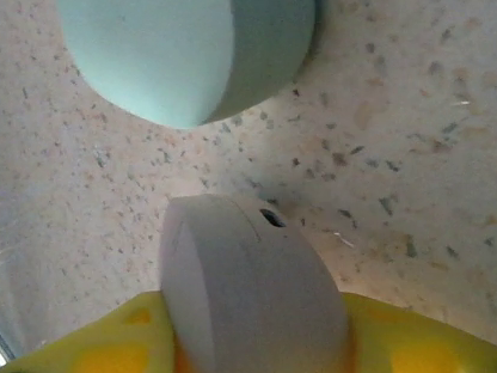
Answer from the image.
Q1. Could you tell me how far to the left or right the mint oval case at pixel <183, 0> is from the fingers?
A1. Just about 0.012 m to the left.

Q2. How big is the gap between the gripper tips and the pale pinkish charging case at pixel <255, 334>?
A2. Roughly 0.027 m.

